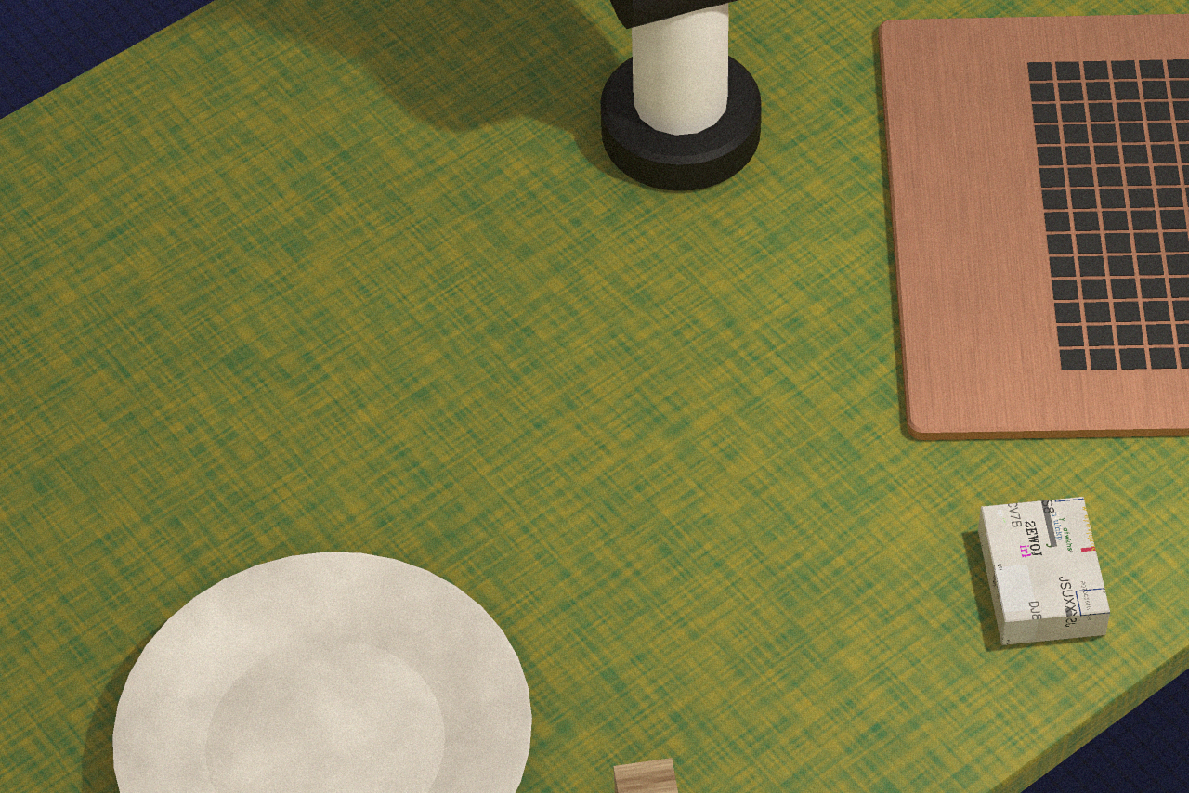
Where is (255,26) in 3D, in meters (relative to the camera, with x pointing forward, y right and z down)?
(2.221, -0.238, -0.260)

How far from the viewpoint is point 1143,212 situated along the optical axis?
6.833 feet

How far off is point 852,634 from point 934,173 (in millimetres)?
361

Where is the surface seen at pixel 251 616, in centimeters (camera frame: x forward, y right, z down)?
(191.5, -20.8, 13.3)

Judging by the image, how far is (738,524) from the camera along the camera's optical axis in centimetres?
196.0

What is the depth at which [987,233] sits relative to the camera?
2077 mm

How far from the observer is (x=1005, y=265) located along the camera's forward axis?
81.13 inches

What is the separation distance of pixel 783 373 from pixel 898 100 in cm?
23.7

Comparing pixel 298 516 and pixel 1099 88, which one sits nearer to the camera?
pixel 298 516

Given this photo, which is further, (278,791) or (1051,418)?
(1051,418)

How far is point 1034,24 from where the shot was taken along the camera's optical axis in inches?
86.06

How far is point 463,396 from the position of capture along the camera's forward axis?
6.642ft

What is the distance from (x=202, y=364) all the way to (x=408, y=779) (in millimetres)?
343

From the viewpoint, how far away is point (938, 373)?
201.0 centimetres

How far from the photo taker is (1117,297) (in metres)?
2.041

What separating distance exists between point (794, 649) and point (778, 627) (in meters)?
0.018

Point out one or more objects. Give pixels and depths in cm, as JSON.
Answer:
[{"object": "laptop", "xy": [1040, 223], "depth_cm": 208.1}]

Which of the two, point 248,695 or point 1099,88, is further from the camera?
point 1099,88
